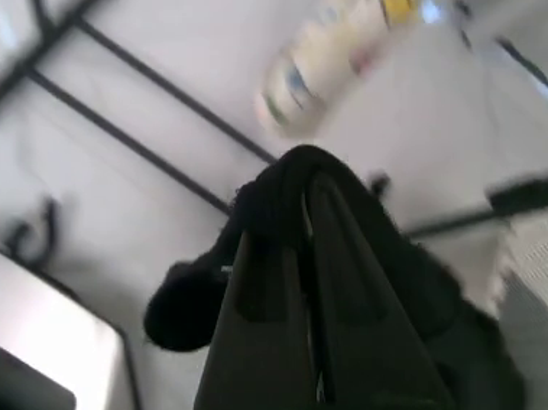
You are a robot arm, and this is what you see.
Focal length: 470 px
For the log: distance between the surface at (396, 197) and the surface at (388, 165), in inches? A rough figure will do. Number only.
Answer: 3
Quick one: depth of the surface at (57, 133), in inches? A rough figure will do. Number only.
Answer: 34
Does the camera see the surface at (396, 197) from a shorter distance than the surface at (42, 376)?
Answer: no
